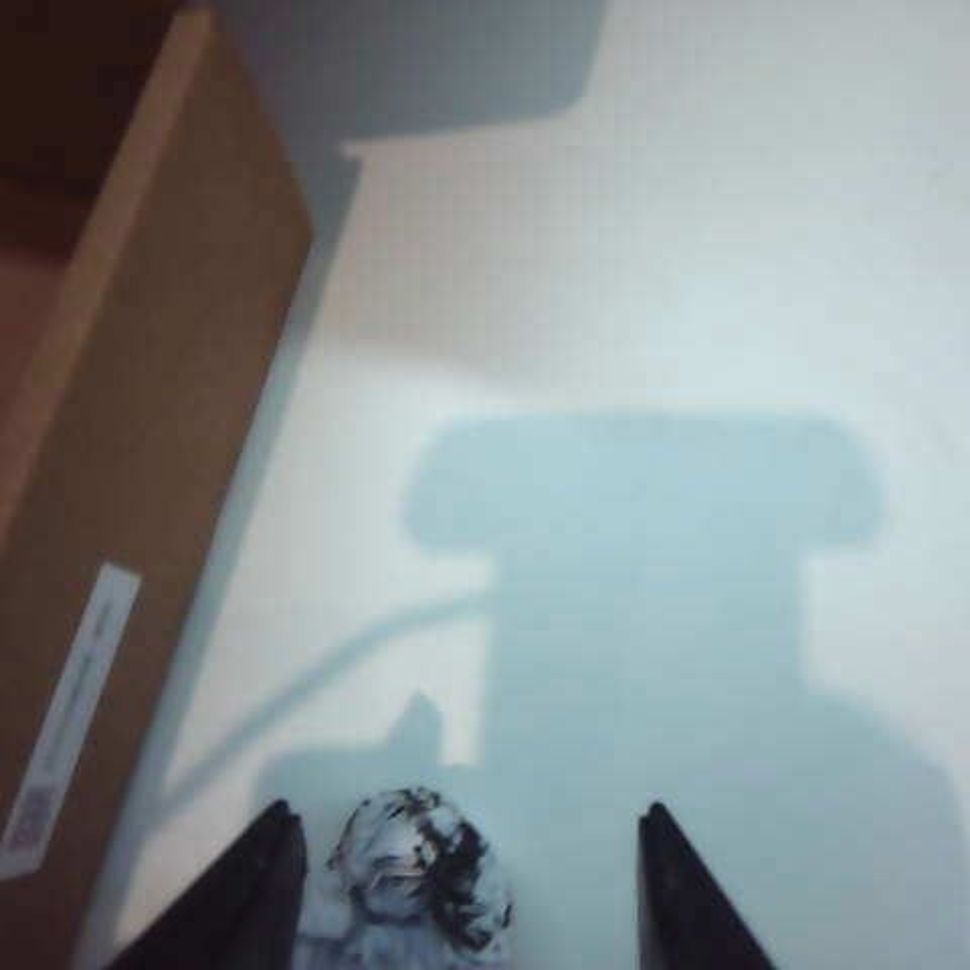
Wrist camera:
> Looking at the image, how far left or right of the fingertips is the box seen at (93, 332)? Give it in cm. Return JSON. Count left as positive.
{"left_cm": 5.3}
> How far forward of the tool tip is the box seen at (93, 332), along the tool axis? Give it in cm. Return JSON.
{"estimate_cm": 4.9}
